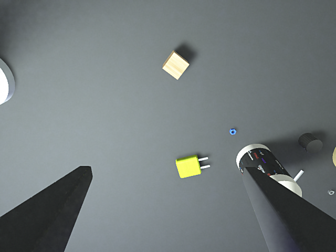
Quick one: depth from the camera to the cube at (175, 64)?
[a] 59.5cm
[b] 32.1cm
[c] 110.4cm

b

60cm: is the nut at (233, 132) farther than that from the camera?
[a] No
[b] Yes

a

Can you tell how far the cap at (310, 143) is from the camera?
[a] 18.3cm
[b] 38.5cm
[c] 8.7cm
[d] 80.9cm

b

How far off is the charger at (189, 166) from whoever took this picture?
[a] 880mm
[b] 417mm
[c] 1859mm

b

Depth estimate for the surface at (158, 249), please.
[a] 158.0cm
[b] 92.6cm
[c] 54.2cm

c

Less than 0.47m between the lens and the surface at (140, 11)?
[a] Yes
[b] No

a

